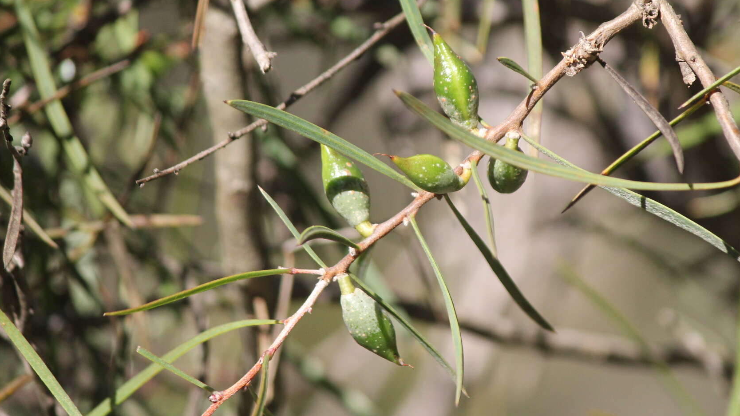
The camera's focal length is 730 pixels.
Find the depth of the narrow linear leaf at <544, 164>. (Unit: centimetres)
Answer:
11.3 centimetres
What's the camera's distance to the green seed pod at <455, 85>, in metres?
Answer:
0.125 metres
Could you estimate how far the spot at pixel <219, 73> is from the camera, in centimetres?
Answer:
18.6 centimetres
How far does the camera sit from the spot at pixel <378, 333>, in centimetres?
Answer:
12.2 centimetres
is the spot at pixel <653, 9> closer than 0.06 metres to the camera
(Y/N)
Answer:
N
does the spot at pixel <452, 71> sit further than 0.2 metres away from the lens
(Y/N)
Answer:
N
